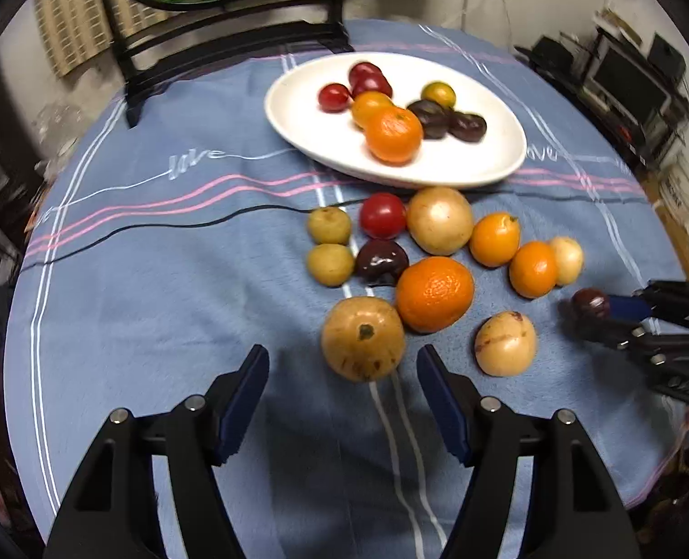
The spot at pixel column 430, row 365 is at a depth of 0.101 meters.
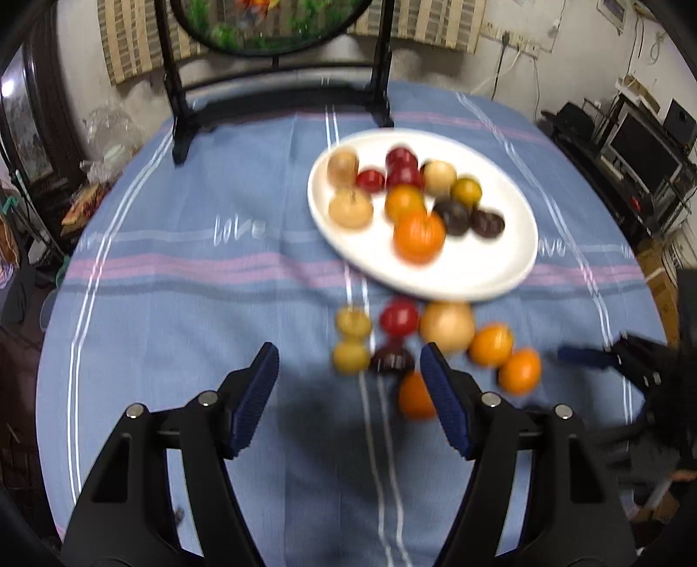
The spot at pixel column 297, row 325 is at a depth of 0.209 meters.
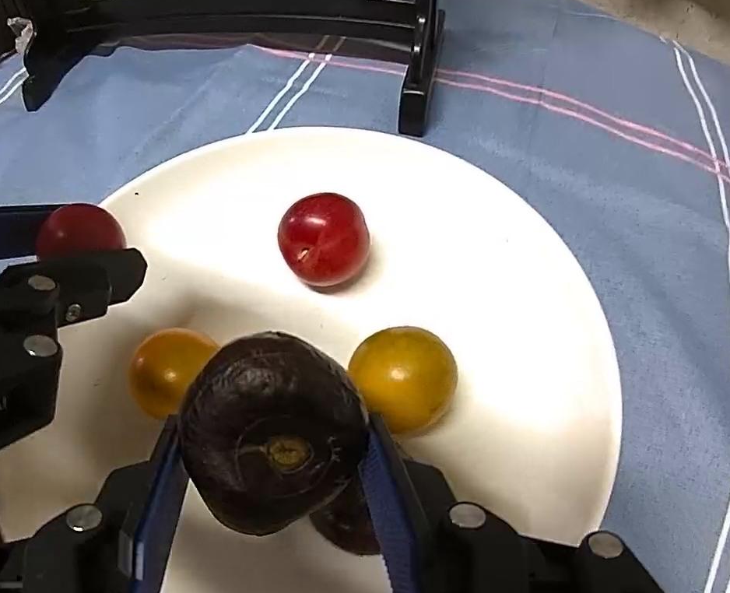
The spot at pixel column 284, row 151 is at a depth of 0.235 meters.
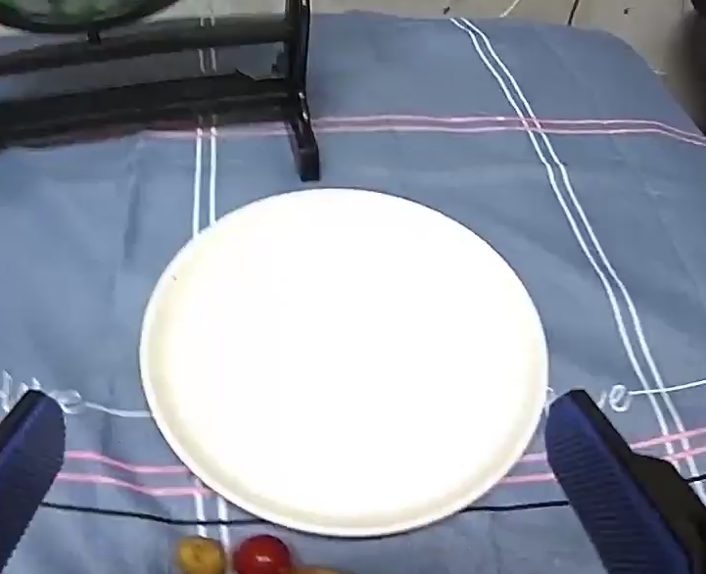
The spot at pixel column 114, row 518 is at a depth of 0.312 meters.
